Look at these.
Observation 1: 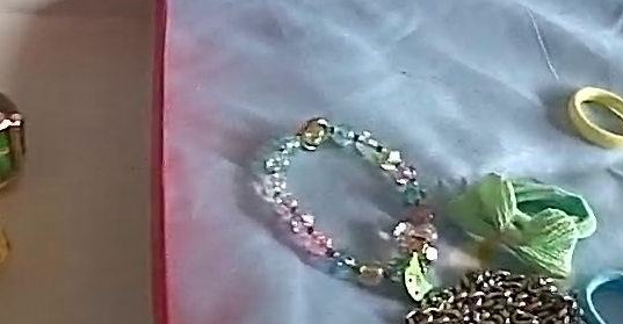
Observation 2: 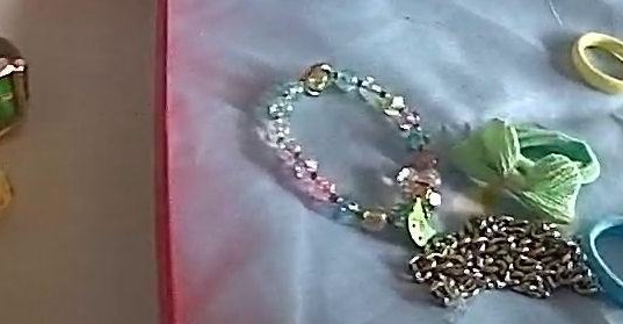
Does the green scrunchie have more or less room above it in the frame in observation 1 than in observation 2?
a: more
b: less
a: more
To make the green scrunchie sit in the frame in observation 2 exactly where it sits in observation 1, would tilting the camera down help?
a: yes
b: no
b: no
